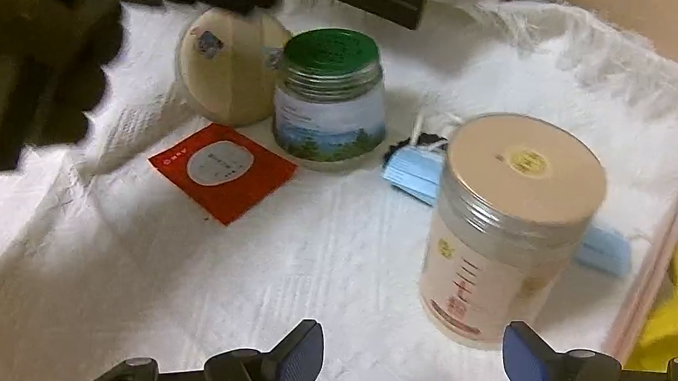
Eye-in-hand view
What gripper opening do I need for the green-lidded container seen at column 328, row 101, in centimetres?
7.2 cm
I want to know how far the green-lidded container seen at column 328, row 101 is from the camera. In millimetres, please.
291 mm
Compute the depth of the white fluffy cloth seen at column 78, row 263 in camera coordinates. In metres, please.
0.253 m
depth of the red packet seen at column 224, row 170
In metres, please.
0.319 m
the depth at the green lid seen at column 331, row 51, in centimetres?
29.5 cm
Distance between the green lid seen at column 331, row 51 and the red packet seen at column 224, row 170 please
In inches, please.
4.3 in
